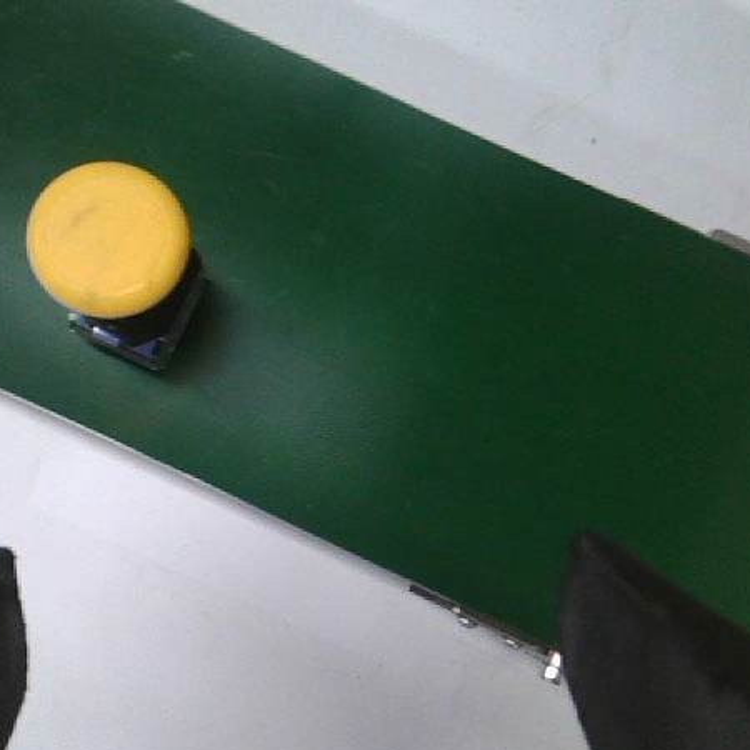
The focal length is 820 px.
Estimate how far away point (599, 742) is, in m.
0.10
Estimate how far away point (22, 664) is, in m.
0.11
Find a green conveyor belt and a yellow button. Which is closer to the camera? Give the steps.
Green conveyor belt: pixel (454, 359), depth ~ 26.9 cm
Yellow button: pixel (105, 225), depth ~ 20.1 cm
Comparison: 20.1 < 26.9
Answer: yellow button
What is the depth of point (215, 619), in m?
0.32
